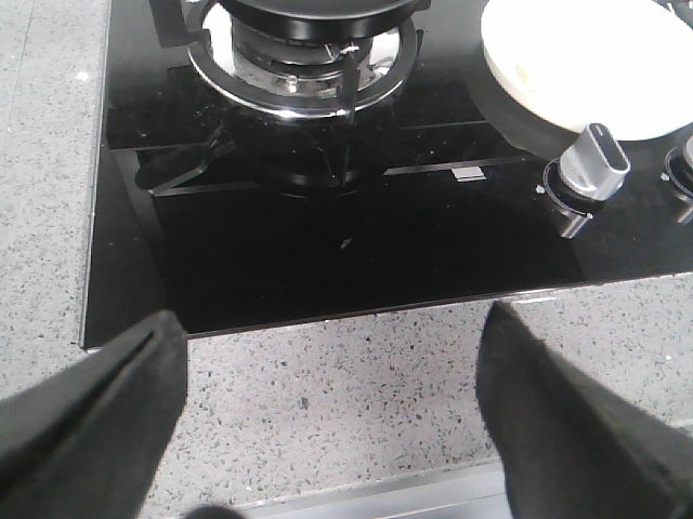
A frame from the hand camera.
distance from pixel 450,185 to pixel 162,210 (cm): 18.5
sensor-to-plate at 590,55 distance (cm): 43.5
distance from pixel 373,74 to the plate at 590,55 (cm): 18.4
